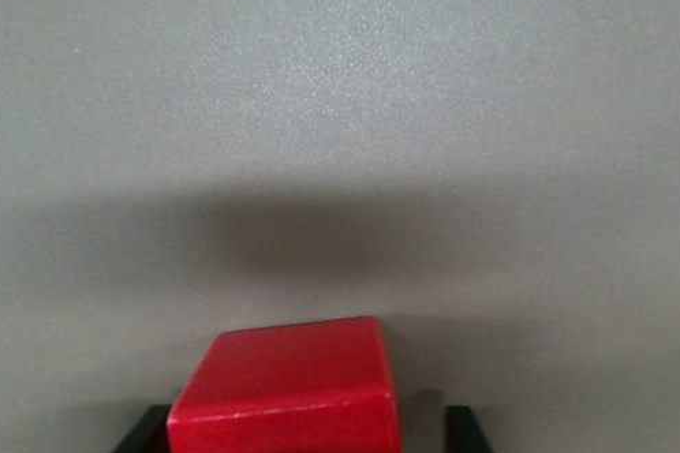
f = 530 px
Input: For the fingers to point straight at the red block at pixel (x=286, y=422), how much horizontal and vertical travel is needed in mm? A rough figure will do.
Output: left by 2 mm, then up by 23 mm
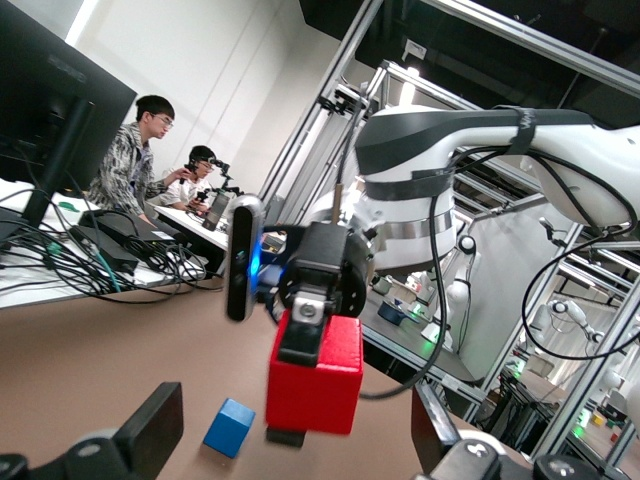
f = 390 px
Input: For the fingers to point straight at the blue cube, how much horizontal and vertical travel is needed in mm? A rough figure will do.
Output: left by 115 mm, then down by 215 mm
